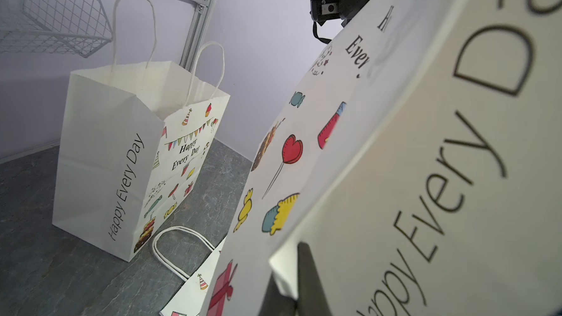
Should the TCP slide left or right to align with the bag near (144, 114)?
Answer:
left
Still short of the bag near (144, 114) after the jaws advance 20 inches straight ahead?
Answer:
no
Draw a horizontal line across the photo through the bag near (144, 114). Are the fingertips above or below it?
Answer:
below
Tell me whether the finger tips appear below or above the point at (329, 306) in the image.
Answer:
above
